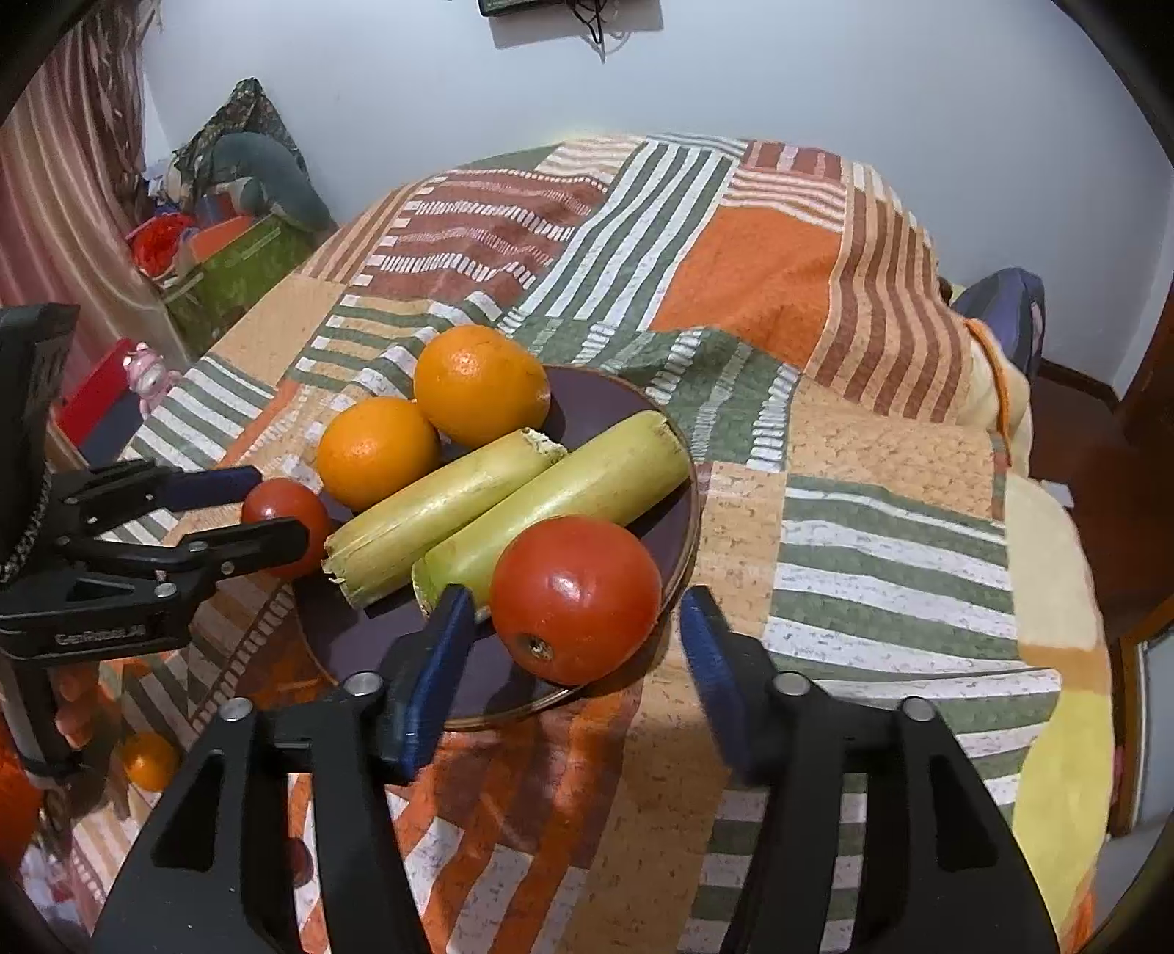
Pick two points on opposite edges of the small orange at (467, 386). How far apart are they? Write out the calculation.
Physical size ≈ 6.0 cm
Edge pixels: (418, 403), (540, 362)
Apparent size = √((540 - 418)² + (403 - 362)²) = 129 px
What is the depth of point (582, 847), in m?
0.110
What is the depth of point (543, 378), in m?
0.208
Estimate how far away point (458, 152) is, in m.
0.986
